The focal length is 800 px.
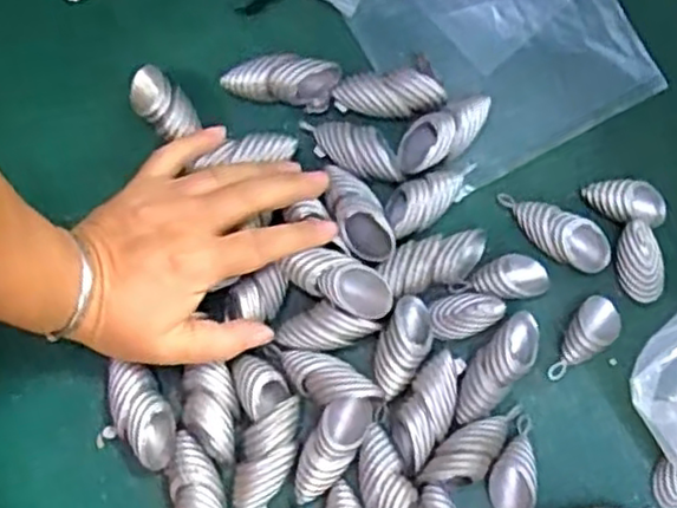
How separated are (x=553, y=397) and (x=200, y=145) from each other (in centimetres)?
23.9

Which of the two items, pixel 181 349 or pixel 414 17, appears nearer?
pixel 181 349

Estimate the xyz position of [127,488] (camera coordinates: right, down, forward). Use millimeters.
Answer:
(-114, 127, 437)

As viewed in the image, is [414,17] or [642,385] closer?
[642,385]

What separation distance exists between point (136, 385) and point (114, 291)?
0.188ft

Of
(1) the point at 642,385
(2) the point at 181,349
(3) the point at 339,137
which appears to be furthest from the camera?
(3) the point at 339,137

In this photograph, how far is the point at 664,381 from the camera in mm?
369

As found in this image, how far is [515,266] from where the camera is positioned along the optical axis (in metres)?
0.45

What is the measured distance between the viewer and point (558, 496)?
0.42 meters

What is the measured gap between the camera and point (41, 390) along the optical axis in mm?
450

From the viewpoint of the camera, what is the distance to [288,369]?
0.43 m

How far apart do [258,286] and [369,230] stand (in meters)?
0.07

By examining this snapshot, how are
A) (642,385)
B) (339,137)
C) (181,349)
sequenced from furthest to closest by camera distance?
(339,137) > (181,349) > (642,385)

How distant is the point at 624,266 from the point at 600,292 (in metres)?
0.02

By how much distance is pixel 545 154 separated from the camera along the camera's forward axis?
47.7cm

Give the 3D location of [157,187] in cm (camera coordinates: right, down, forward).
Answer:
(-9.4, -3.5, 42.9)

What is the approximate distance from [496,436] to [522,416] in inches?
0.82

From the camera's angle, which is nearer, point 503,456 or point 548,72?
point 503,456

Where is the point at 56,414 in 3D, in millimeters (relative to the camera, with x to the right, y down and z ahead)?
(-154, 88, 447)

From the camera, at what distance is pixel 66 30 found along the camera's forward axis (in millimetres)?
512

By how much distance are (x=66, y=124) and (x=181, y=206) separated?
0.11 meters

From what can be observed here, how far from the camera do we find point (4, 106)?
1.600 feet

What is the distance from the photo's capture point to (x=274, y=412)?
0.42 metres
